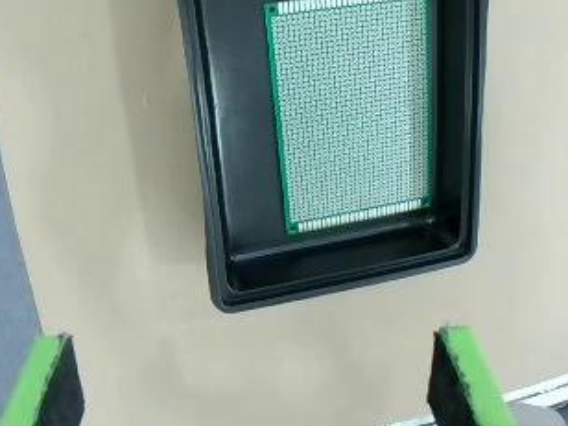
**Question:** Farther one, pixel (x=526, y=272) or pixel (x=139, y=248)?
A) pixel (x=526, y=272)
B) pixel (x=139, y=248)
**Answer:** A)

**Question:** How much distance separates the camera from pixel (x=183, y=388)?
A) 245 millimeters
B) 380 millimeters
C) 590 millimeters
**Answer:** B)

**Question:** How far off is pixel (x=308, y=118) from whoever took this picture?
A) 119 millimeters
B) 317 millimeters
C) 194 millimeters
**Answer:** B)

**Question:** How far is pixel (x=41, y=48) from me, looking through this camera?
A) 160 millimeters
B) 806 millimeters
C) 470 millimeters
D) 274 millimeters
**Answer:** D)

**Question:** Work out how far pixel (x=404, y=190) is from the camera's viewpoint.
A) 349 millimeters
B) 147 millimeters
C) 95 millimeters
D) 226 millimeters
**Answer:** A)

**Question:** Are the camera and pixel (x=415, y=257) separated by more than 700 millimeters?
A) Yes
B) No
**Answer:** B)

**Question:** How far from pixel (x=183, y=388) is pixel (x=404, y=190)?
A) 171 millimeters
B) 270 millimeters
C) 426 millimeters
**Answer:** A)

